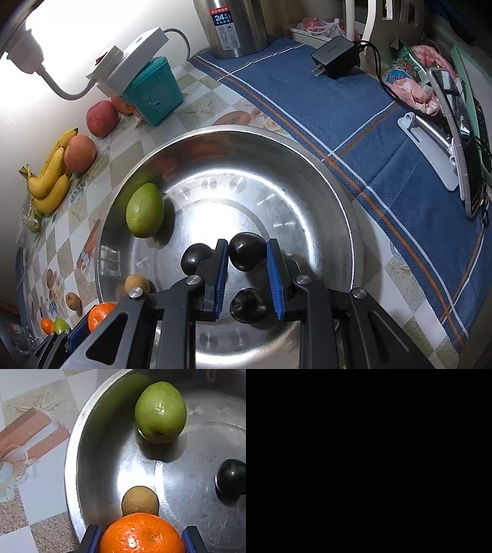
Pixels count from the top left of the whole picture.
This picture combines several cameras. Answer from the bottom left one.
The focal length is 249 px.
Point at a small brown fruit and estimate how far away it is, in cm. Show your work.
Pixel: (140, 501)
Edge pixels: (121, 501), (158, 500)
Span in the image = √((158 - 121)² + (501 - 500)²) = 37 px
True span ≈ 2.3 cm
Distance from the camera = focal length · true span / span in the image = 249 · 2.3 / 37 = 15.5 cm
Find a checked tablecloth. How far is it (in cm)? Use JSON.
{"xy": [38, 372], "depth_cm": 21.9}
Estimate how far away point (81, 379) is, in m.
0.218
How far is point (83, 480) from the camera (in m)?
0.150
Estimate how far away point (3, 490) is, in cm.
16.6
